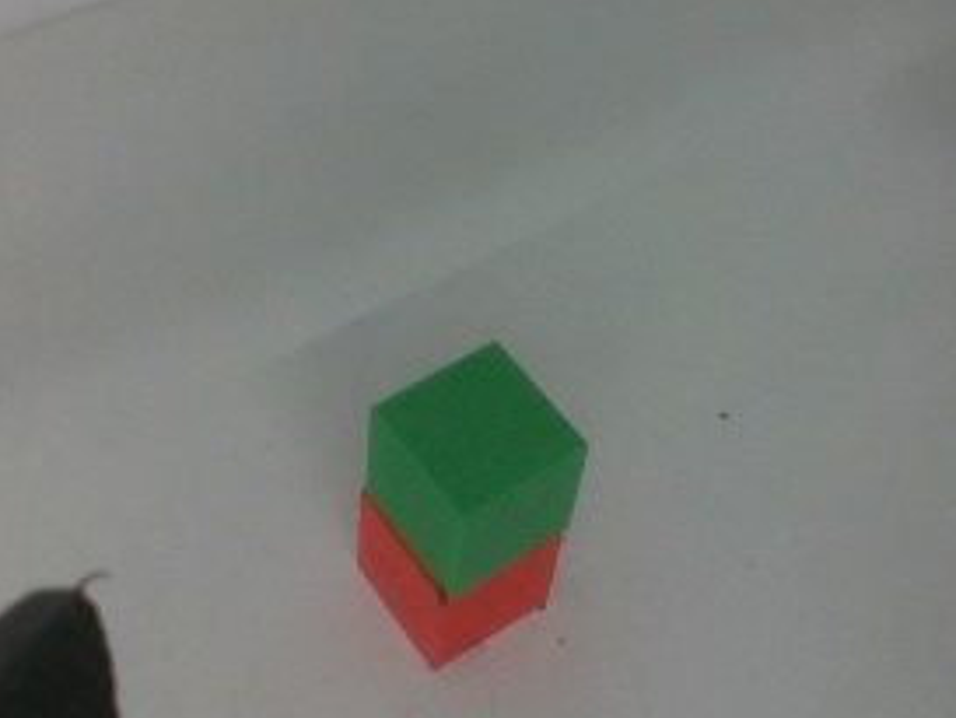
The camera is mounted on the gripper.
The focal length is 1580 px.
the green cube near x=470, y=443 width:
7 cm.
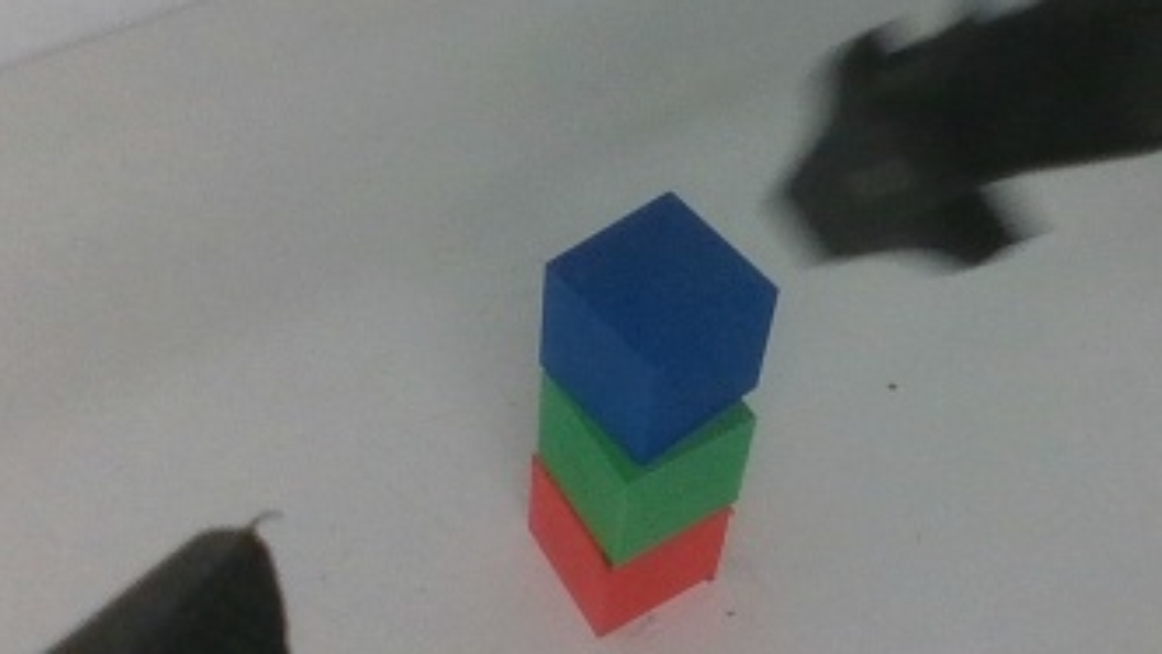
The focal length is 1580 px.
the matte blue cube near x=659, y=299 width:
7 cm.
